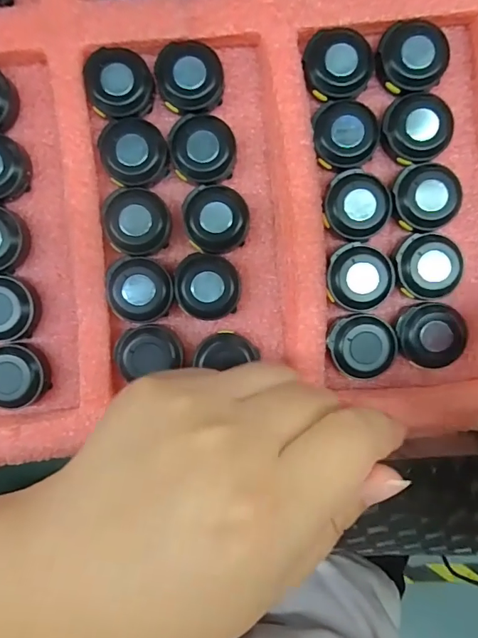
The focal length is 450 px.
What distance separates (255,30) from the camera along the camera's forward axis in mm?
196

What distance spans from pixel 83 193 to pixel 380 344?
0.488 ft

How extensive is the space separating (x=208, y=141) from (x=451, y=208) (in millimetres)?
111

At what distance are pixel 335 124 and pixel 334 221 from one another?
4.2 cm

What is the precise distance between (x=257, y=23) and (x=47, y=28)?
91 millimetres

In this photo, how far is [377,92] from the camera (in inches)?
8.14

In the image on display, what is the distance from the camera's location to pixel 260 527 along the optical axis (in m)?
0.12

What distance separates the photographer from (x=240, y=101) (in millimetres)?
208

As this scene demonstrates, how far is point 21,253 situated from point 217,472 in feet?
0.48

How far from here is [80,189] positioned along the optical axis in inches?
7.84

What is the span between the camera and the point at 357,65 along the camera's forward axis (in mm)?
195

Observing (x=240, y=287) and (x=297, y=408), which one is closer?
(x=297, y=408)

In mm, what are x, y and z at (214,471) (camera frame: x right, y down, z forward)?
(-7, 41, 121)

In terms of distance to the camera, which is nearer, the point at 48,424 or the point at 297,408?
the point at 297,408

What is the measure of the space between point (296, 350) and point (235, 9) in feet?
0.50

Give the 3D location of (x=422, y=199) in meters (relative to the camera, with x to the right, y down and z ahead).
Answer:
(0.081, -0.052, 0.197)

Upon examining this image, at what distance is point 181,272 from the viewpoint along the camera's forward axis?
20.2 centimetres

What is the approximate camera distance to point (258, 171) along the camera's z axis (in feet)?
0.69

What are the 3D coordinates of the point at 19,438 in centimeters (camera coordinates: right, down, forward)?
(-9.9, 5.4, 20.2)

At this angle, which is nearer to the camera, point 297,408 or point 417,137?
point 297,408

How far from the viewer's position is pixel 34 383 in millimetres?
204
